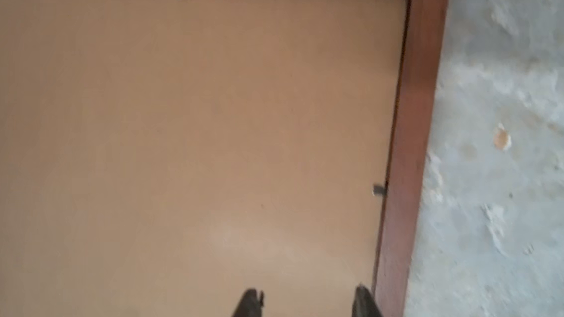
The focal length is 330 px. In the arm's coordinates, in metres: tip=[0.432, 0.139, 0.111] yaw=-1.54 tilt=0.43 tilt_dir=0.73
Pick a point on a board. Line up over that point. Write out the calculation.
Board: at (168, 115)
Going straight down, the gripper lands at: (355, 190)
Offset right in the image ≈ -0.113 m
Offset up in the image ≈ 0.035 m
Image right, in the arm's axes = (cos(yaw), sin(yaw)) = (cos(-1.54), sin(-1.54)) = (0.031, -1.000)
Image up, in the arm's axes = (-sin(yaw), cos(yaw)) = (1.000, 0.031)
Move = offset right · image right + offset up · image up = -0.113 · (0.031, -1.000) + 0.035 · (1.000, 0.031) = (0.031, 0.114) m
New position = tip + move = (0.432, 0.139) + (0.031, 0.114) = (0.463, 0.253) m
Distance to move = √(0.031² + 0.114²) = 0.118 m
Lined up before moving (within 0.02 m)? 0.118 ≥ 0.02, so no
